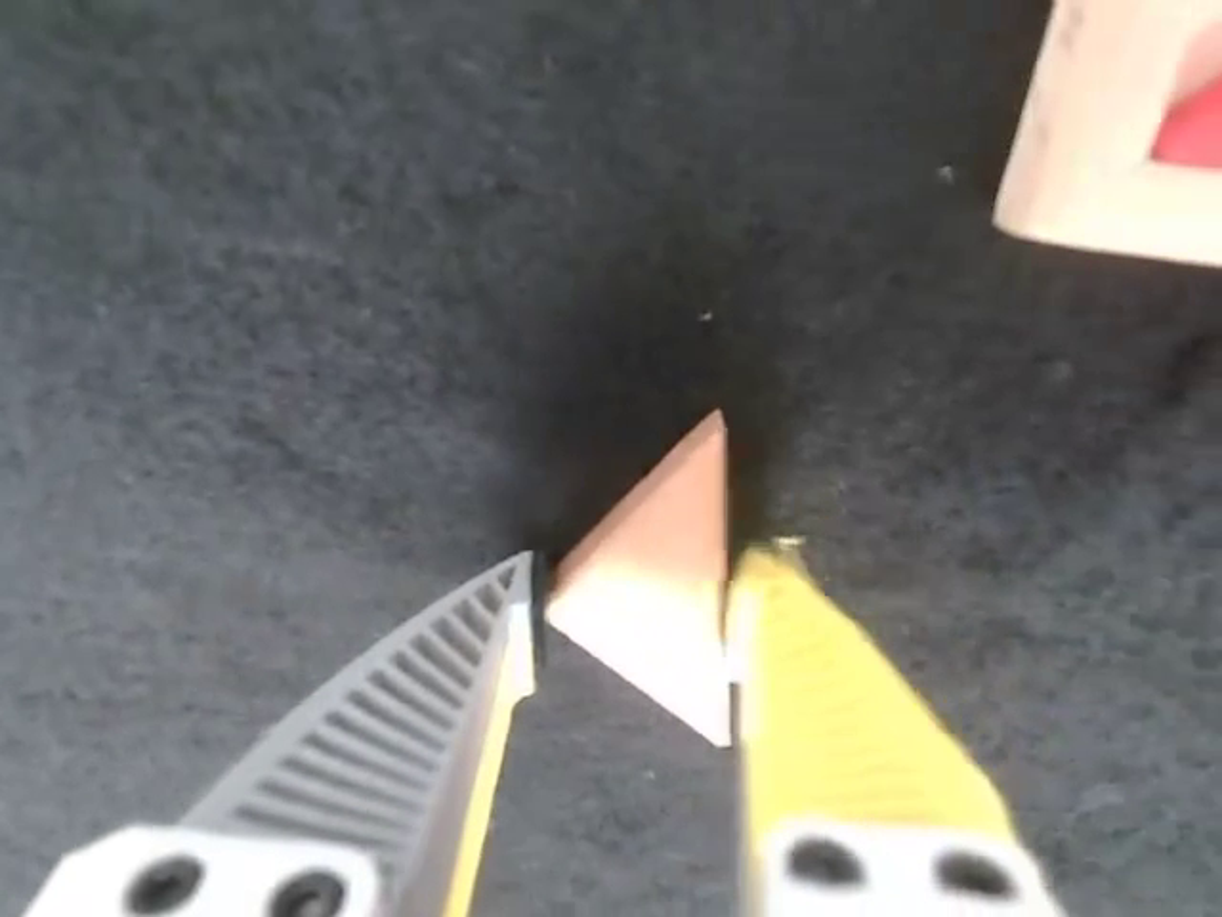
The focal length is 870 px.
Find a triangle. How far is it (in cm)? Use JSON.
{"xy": [659, 575], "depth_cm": 11.4}
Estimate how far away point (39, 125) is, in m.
0.094
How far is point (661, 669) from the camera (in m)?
0.116
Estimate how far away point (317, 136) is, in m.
0.093
